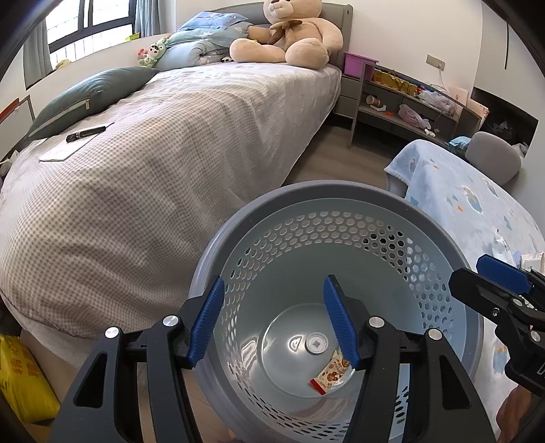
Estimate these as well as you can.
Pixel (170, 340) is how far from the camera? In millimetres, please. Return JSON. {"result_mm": 63}
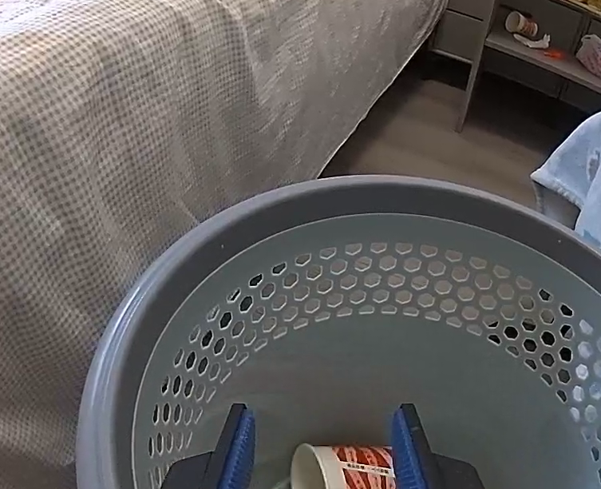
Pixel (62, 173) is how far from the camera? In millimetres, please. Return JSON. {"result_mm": 320}
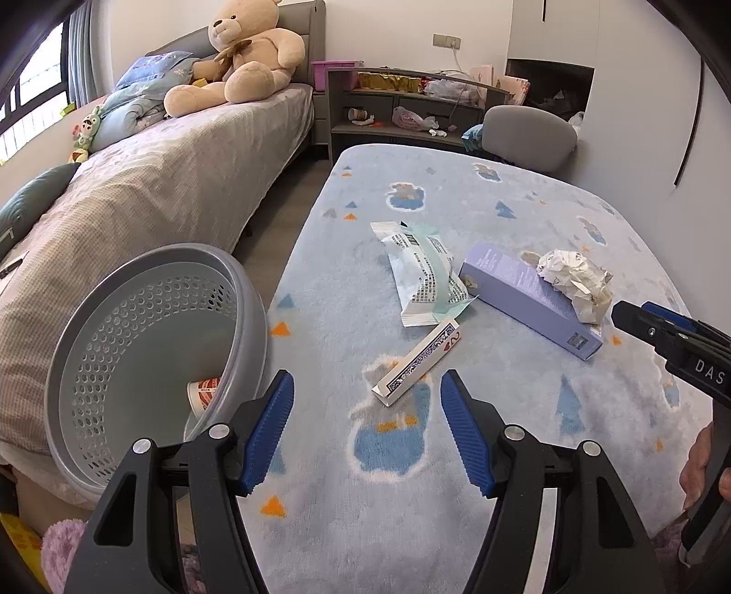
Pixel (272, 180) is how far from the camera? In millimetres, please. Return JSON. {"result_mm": 1008}
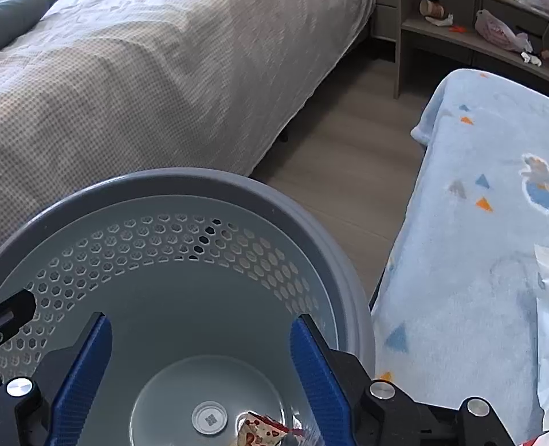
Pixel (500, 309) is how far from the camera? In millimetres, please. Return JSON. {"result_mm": 190}
